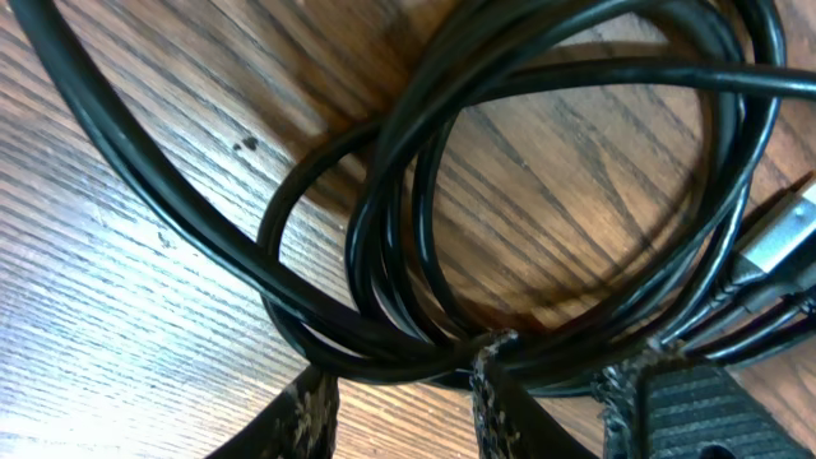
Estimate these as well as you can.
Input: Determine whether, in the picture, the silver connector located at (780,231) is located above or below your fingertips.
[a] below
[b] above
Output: b
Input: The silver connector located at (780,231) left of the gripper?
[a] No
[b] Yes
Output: a
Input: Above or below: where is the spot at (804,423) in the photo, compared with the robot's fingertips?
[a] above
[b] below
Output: b
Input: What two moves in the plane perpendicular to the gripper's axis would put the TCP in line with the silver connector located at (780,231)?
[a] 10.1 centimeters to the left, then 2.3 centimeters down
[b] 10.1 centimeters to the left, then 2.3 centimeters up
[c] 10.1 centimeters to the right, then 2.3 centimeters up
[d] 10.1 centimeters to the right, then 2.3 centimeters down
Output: c
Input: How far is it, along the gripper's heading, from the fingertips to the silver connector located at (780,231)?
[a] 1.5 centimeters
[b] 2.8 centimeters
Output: b
